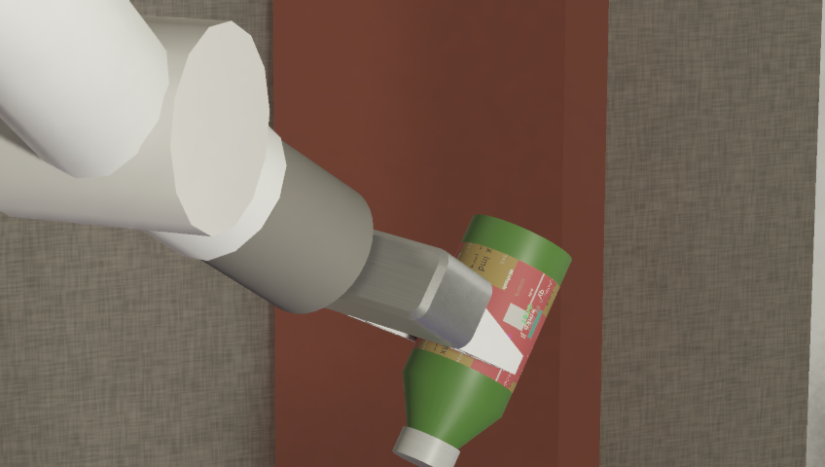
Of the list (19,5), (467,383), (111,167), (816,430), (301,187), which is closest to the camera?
(19,5)

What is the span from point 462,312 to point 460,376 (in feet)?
0.317

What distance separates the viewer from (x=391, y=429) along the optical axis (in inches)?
155.63

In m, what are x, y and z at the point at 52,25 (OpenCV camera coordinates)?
(-0.127, -0.073, 0.995)

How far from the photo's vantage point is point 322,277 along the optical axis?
1242 mm

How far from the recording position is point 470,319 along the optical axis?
49.21 inches

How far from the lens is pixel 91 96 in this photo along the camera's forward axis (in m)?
1.058

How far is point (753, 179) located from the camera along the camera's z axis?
4.400m

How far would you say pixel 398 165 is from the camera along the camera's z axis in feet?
12.692

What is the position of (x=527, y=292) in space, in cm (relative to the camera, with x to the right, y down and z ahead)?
(5.5, 2.8, 134.8)

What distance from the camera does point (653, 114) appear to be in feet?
14.140

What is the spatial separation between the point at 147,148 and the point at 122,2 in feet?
0.267

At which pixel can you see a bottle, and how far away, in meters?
(466, 382), 1.336 meters

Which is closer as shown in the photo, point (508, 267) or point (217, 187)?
point (217, 187)

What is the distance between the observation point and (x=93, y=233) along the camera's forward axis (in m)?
4.005

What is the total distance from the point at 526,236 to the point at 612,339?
302.6cm

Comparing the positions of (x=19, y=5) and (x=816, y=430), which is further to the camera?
(x=816, y=430)

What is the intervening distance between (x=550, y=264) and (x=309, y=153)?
262.5 centimetres
